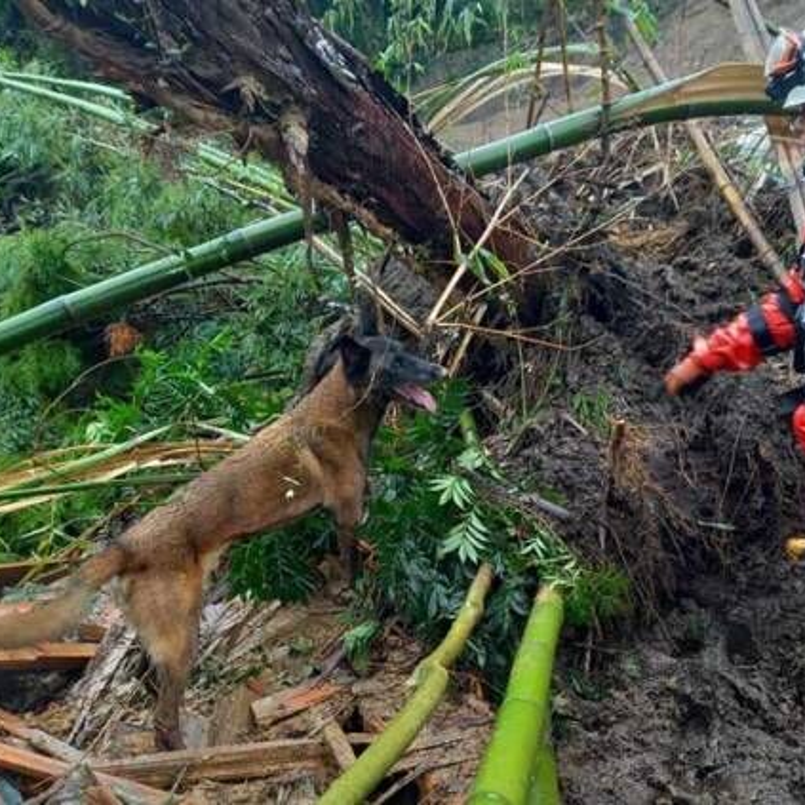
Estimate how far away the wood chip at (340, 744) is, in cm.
300.9
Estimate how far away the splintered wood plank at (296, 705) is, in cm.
328.1
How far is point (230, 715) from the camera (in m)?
3.279
